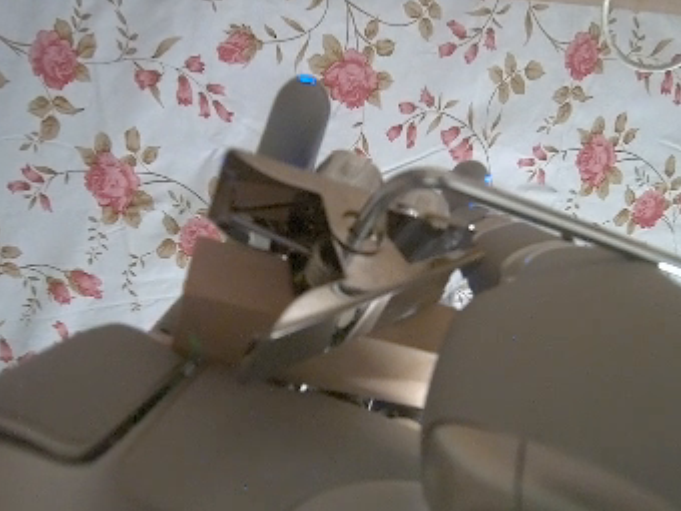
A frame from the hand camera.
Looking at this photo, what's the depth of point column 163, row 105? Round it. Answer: About 0.49 meters.
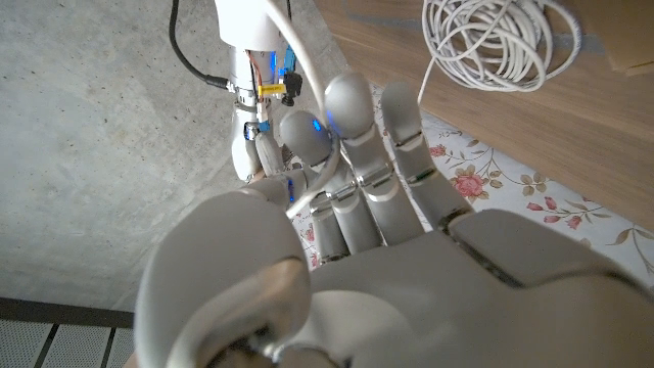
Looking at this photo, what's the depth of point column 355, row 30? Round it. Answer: About 0.58 meters.
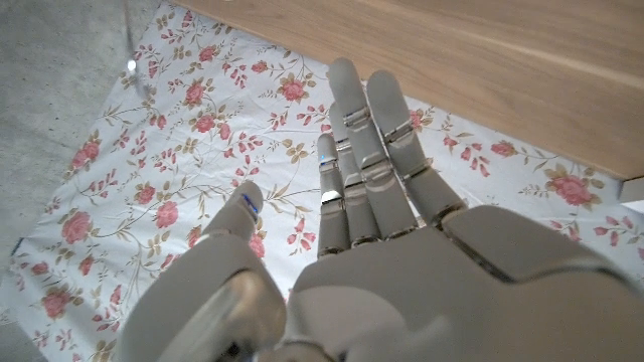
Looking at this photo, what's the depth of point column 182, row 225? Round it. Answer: About 0.51 meters.
